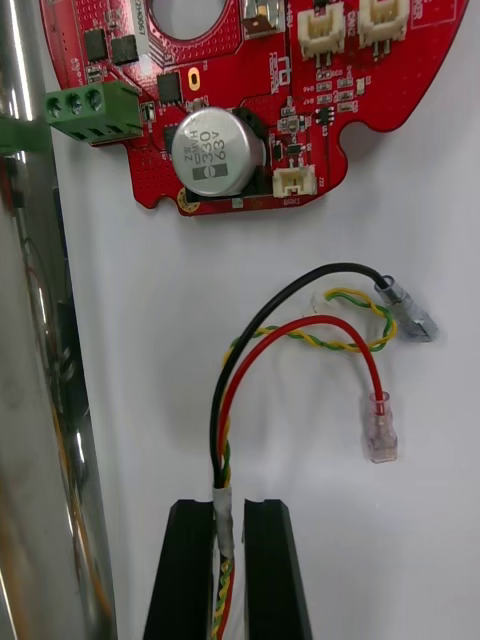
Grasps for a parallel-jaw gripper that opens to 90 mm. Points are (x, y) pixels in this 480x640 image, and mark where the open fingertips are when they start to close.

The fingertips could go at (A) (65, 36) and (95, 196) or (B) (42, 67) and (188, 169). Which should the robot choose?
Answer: A

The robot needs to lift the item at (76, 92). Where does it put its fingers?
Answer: [[91, 37], [119, 186]]

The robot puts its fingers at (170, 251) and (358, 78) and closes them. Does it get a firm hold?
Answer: Yes

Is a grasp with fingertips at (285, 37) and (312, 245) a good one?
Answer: No

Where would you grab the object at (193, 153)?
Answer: [[240, 49], [260, 249]]

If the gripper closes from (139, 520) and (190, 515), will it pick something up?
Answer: No

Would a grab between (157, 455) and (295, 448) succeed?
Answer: Yes

